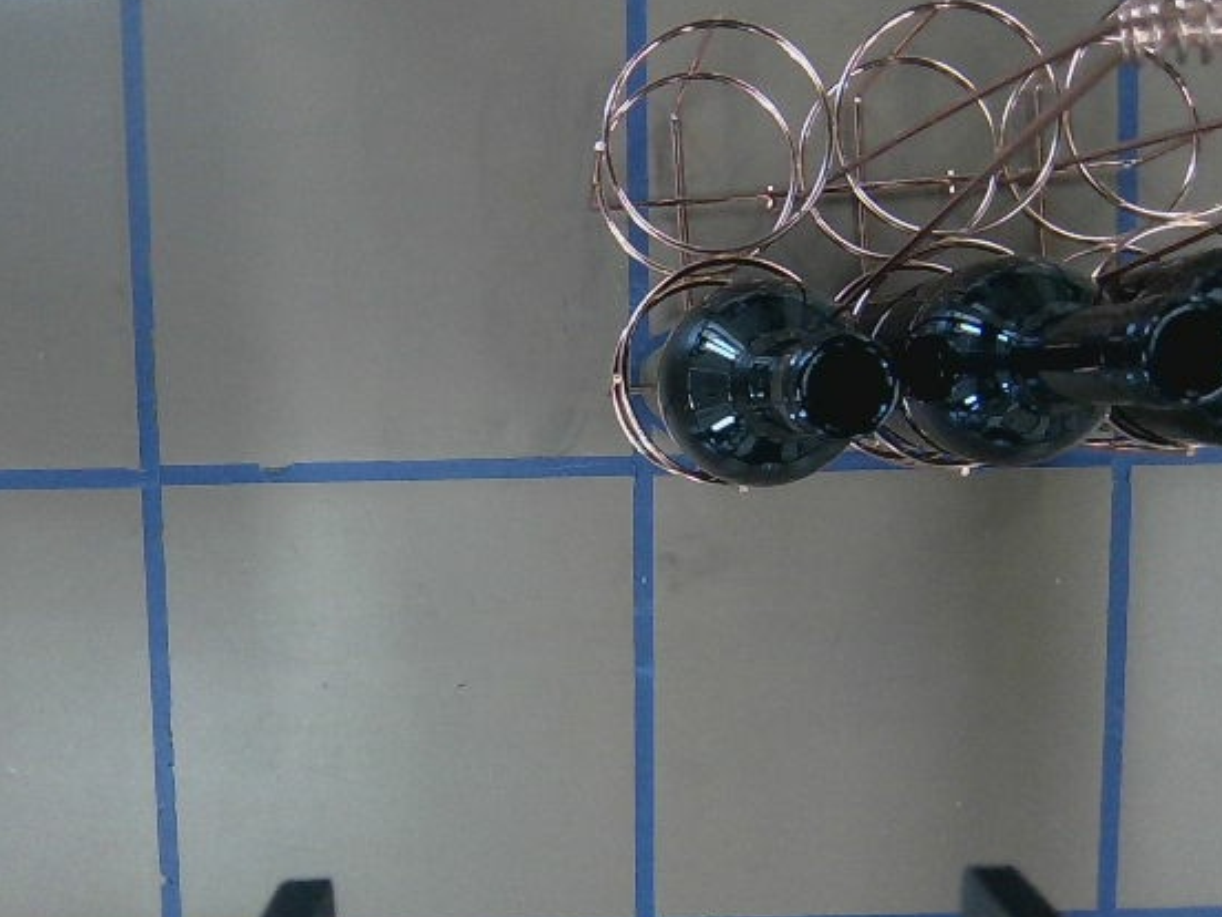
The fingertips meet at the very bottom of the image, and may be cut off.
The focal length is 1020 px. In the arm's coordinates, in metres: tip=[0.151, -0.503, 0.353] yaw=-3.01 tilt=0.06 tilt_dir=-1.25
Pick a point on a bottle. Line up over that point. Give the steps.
Bottle: pixel (1015, 364)
Where the gripper would land: (600, 610)
Offset right in the image ≈ 0.127 m
Offset up in the image ≈ 0.099 m
Image right, in the arm's axes = (cos(yaw), sin(yaw)) = (cos(-3.01), sin(-3.01)) = (-0.991, -0.131)
Image up, in the arm's axes = (-sin(yaw), cos(yaw)) = (0.131, -0.991)
Move = offset right × image right + offset up × image up = 0.127 × (-0.991, -0.131) + 0.099 × (0.131, -0.991) = (-0.113, -0.115) m
Goal = tip + move = (0.151, -0.503) + (-0.113, -0.115) = (0.038, -0.618) m
Length of the move = √((-0.113)² + (-0.115)²) = 0.161 m
Lined up before moving (within 0.02 m)? 0.161 ≥ 0.02, so no
